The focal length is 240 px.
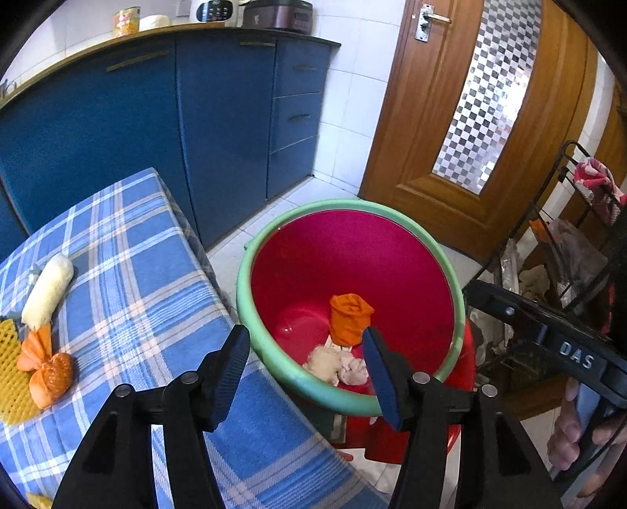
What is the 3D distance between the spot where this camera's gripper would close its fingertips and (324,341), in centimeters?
31.1

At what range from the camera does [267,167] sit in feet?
3.058

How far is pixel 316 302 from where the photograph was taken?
43.2 cm

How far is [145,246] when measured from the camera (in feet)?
0.641

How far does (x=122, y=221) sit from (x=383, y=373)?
0.291 metres

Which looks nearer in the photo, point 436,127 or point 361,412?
point 361,412

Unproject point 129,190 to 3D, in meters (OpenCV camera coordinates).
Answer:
(-0.245, -0.106, 0.253)

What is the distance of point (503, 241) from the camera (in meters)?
0.619

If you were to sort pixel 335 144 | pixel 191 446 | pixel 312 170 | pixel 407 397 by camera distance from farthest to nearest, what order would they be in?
1. pixel 312 170
2. pixel 335 144
3. pixel 407 397
4. pixel 191 446

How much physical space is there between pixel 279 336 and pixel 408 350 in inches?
8.69

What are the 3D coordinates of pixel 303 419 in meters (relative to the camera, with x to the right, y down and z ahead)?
(-0.003, 0.093, 0.127)

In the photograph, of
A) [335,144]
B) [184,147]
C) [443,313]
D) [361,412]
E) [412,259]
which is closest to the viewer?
[361,412]

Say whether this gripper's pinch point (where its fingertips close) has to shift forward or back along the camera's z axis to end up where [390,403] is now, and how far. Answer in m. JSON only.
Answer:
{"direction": "back", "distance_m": 0.058}

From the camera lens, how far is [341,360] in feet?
1.292

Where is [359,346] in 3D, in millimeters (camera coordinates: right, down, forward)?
(95, 145, 422)

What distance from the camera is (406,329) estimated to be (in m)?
0.332

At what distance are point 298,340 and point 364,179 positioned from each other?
3.105ft

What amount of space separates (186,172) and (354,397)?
27.33 inches

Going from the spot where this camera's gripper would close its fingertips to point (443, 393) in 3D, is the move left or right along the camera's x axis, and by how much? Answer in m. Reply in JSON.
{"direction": "right", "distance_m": 0.049}

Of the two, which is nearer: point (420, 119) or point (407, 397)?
point (407, 397)

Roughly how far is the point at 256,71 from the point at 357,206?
64.6 cm

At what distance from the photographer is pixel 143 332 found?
0.144m

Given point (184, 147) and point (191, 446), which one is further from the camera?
point (184, 147)

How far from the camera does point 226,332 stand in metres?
0.157

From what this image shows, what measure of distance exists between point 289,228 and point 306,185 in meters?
1.062

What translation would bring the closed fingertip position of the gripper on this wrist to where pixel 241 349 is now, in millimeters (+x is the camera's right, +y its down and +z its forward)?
(-31, 4, -25)

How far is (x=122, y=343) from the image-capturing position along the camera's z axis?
13.4 cm
